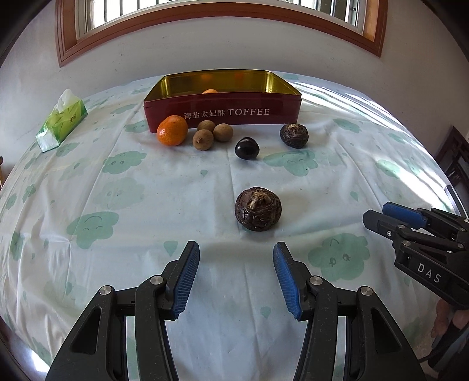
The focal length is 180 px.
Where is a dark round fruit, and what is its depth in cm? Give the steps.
Location: (246, 148)
Endpoints: (237, 142), (257, 155)
Size in the image = √((257 - 237)² + (155 - 142)²) = 24 px
Actual size ≈ 2.5 cm
Distance from the camera = focal length × actual size / size in the image = 180 × 2.5 / 24 = 18.8 cm
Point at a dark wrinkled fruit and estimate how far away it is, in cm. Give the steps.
Location: (258, 207)
Endpoints: (235, 209), (281, 209)
Size in the image = 281 - 235 = 46 px
Actual size ≈ 3.6 cm
Distance from the camera = focal length × actual size / size in the image = 180 × 3.6 / 46 = 14.1 cm
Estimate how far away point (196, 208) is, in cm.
15.6
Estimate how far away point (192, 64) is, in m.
0.548
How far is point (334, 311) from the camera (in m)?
0.053
